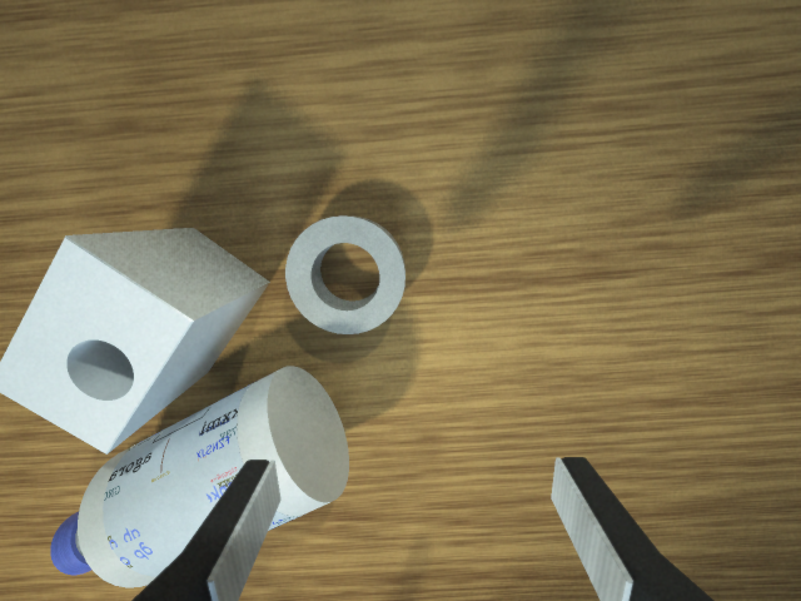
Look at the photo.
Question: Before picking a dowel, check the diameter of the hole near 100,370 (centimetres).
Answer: 2.3 centimeters

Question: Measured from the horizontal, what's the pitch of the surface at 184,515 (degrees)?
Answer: 10 degrees

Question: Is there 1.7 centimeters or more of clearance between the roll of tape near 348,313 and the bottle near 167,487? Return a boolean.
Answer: true

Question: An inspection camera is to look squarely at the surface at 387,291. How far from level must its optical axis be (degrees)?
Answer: 90 degrees

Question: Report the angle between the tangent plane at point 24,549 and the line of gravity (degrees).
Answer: 90 degrees

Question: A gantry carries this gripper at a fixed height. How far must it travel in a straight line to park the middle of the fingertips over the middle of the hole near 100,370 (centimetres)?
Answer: 11.0 centimeters

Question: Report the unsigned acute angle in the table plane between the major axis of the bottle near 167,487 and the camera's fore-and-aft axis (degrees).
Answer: 60 degrees

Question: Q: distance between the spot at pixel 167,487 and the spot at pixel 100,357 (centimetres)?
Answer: 5.8 centimeters

